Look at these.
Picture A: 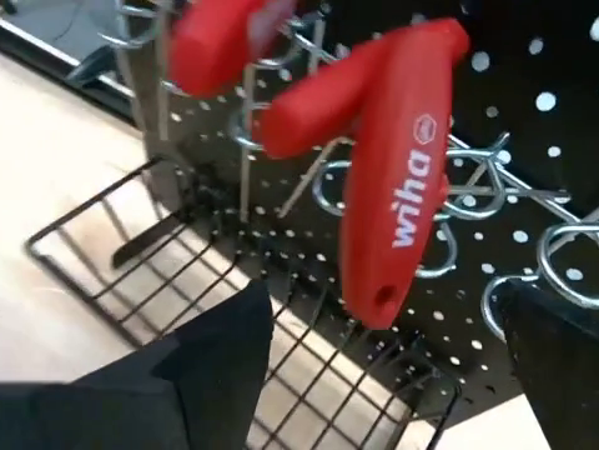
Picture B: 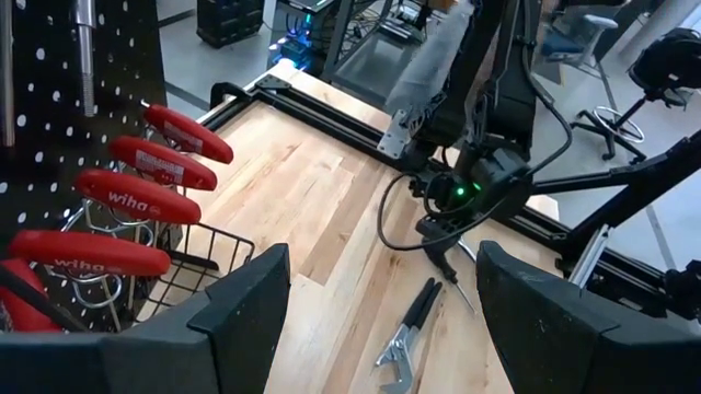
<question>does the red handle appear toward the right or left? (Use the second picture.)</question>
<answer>left</answer>
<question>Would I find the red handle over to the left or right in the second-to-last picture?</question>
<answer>right</answer>
